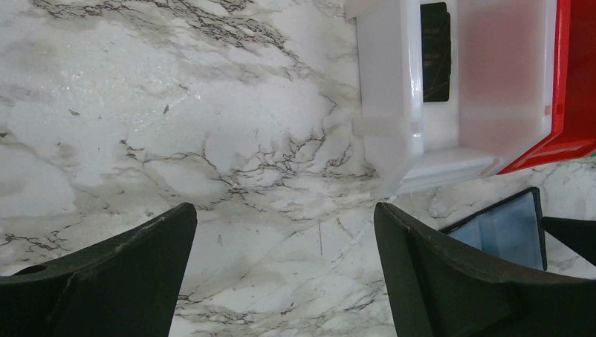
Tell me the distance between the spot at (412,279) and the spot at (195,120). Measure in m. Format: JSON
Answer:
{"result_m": 0.182}
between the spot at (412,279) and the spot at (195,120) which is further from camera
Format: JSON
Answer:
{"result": "spot at (195,120)"}
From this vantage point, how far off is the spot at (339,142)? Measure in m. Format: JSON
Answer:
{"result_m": 0.265}
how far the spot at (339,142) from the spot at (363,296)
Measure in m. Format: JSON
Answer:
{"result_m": 0.144}
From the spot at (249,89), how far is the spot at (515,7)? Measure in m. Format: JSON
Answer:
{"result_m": 0.200}
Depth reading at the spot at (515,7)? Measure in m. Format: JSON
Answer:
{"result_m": 0.226}
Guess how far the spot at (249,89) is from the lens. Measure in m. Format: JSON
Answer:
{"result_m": 0.238}
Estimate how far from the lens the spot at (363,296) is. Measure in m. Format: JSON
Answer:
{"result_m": 0.294}
